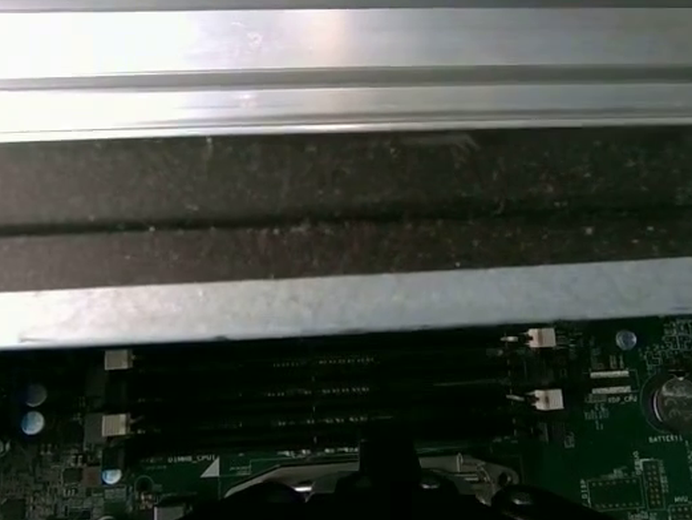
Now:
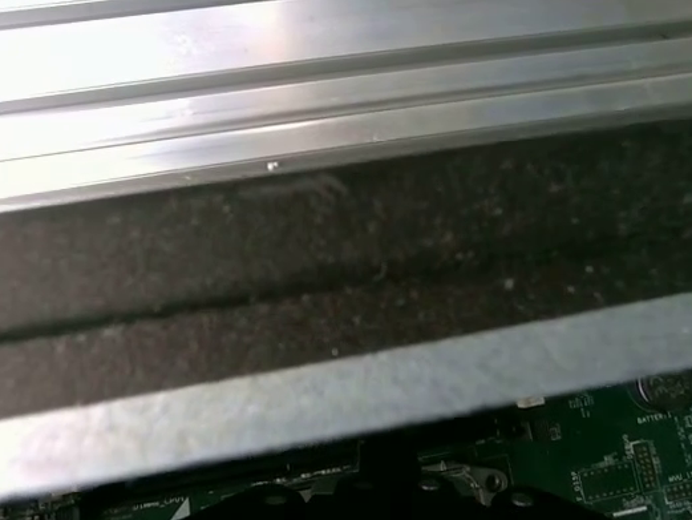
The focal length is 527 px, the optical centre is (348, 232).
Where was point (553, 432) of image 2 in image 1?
[567, 440]
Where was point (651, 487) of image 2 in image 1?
[656, 505]
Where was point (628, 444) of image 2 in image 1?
[638, 461]
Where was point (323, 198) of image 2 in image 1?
[461, 151]
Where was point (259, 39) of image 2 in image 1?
[325, 43]
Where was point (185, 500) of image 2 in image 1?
[216, 459]
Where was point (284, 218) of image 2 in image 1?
[433, 162]
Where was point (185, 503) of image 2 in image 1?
[215, 462]
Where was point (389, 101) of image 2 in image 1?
[440, 114]
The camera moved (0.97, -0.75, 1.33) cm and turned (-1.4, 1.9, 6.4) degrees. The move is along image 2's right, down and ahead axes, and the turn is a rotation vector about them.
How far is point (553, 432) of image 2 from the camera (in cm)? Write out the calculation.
Match in image 1: (567, 440)
Lens distortion: small
With the camera's turn undone = (567, 440) rotated by (1.4, -1.9, -6.4) degrees = (566, 398)
Shift in y = 398 - 432 = -34 px
Pixels from centre = 398 - 232 = 166 px
Depth = (focal length * move down - pixels from centre * move ahead) / shift = (527 * (-0.75) - 166 * 1.33) / (-34) = (-395.25 - 220.78) / (-34) = -616.03 / (-34) = 18.1 cm
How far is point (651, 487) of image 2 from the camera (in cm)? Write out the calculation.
Match in image 1: (656, 505)
Lens distortion: small
With the camera's turn undone = (656, 505) rotated by (1.4, -1.9, -6.4) degrees = (656, 450)
Shift in y = 450 - 487 = -37 px
Pixels from centre = 450 - 232 = 218 px
Depth = (focal length * move down - pixels from centre * move ahead) / shift = (527 * (-0.75) - 218 * 1.33) / (-37) = (-395.25 - 289.94) / (-37) = -685.19 / (-37) = 18.5 cm
